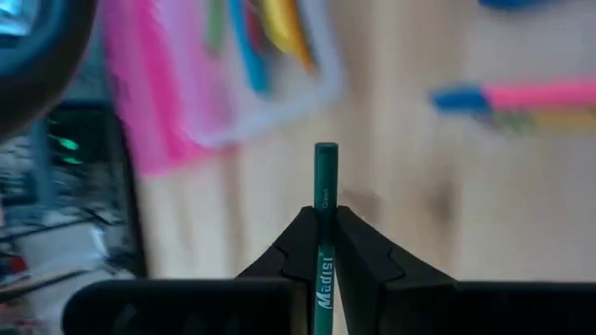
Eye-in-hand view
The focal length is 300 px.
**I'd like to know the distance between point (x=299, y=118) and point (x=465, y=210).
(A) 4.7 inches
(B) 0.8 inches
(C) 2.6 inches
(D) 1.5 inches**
(A) 4.7 inches

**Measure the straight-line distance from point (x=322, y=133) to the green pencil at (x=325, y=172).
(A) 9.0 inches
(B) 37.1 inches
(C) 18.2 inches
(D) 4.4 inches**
(D) 4.4 inches

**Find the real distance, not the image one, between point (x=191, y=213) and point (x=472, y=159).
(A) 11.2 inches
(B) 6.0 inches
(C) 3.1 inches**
(A) 11.2 inches

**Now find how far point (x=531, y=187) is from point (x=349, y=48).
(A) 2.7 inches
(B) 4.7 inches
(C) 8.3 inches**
(B) 4.7 inches

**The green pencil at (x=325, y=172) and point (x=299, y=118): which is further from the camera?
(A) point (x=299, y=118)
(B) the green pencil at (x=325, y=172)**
(A) point (x=299, y=118)

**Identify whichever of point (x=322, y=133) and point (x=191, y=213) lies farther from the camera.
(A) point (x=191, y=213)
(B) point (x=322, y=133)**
(A) point (x=191, y=213)

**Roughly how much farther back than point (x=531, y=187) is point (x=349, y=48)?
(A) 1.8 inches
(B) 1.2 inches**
(A) 1.8 inches

